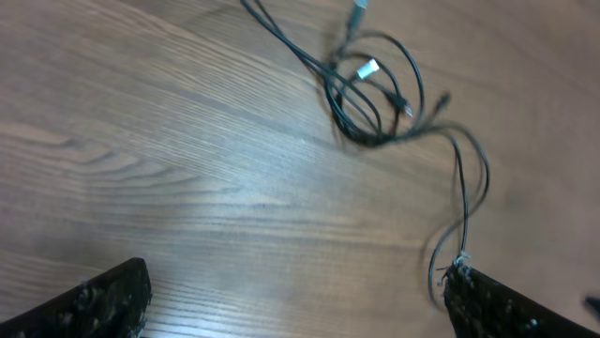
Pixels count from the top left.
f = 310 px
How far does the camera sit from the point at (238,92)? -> Approximately 37.4 centimeters
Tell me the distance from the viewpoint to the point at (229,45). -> Approximately 37.3 centimeters
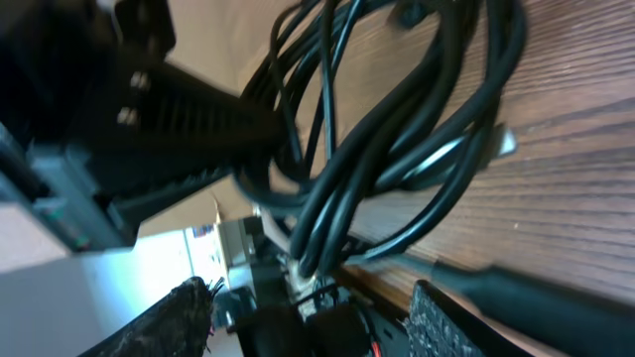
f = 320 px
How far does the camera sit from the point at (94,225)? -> Approximately 12.5 centimeters
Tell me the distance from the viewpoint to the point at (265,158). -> Approximately 14.3 centimeters
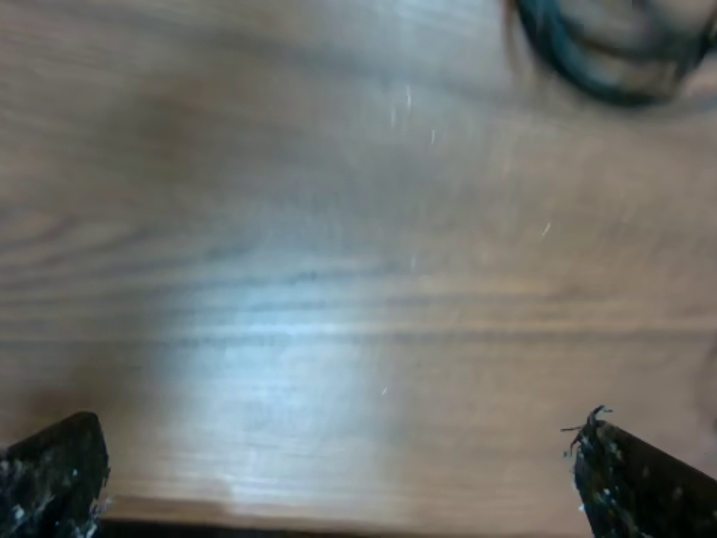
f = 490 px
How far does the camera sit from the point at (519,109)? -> Approximately 22.0 centimeters
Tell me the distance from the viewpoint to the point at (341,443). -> Approximately 29.6 centimeters
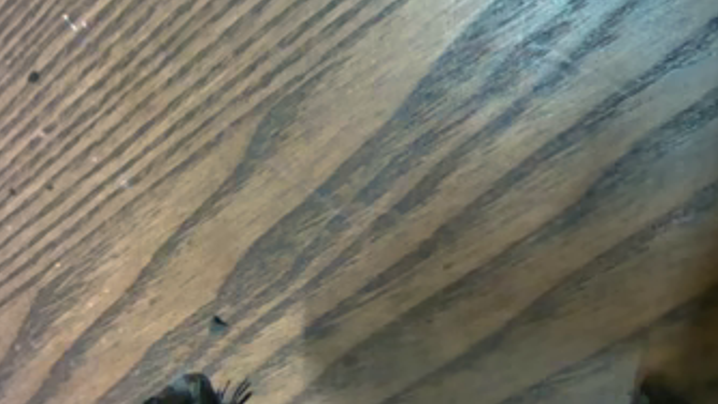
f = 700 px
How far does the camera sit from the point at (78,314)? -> Approximately 15.1 centimeters
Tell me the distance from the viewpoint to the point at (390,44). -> Approximately 9.7 centimeters
